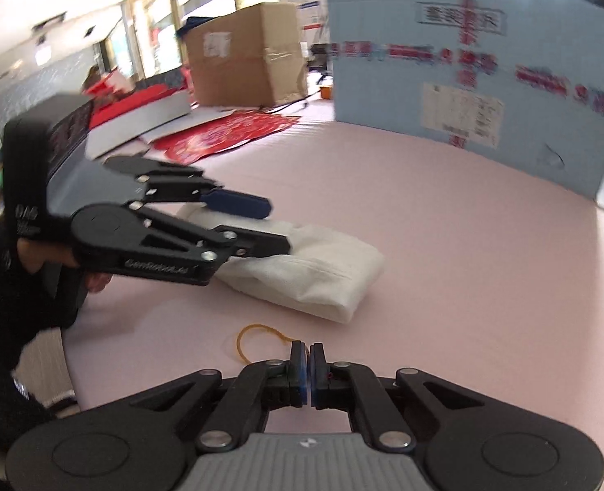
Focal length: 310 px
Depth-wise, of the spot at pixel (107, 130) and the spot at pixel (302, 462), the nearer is the spot at pixel (302, 462).
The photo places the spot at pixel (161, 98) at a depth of 716 millimetres.
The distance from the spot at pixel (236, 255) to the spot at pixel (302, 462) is 153 millimetres.
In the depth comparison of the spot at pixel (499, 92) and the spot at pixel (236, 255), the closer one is the spot at pixel (236, 255).
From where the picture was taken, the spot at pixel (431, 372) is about 155 millimetres away.
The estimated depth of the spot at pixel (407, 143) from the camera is 426 millimetres.
